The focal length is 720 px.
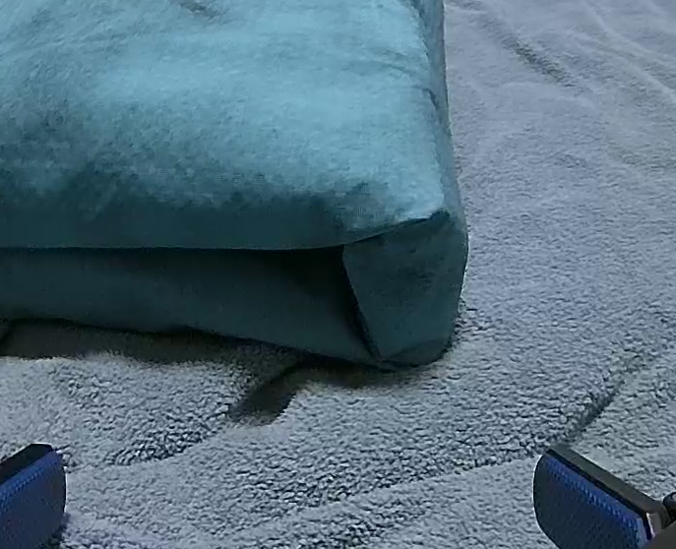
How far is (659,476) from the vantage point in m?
0.143

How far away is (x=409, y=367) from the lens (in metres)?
0.159

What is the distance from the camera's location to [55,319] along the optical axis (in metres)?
0.150

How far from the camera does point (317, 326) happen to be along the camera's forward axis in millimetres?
152

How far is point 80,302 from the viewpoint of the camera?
0.149m
